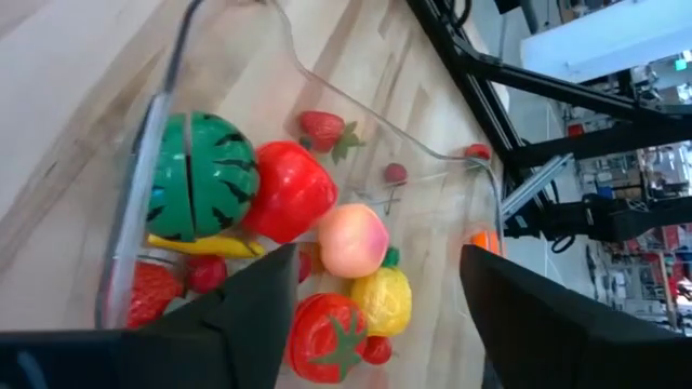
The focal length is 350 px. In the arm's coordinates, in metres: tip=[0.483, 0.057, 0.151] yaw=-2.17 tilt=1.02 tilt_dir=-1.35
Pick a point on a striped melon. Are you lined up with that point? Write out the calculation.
Striped melon: at (200, 178)
Where the gripper would land, going straight down: (211, 280)
Error right in the picture ≈ -0.030 m
Error up in the picture ≈ 0.037 m
Picture right, in the arm's axes = (cos(yaw), sin(yaw)) = (cos(-2.17), sin(-2.17)) = (-0.564, -0.826)
Picture up, in the arm's axes = (-sin(yaw), cos(yaw)) = (0.826, -0.564)
Move = error right · picture right + error up · picture up = -0.030 · (-0.564, -0.826) + 0.037 · (0.826, -0.564) = (0.047, 0.004) m
Goal = tip + move = (0.483, 0.057) + (0.047, 0.004) = (0.530, 0.061) m
Length of the move = √(0.047² + 0.004²) = 0.047 m
Lined up (within 0.02 m)? 0.047 ≥ 0.02, so no
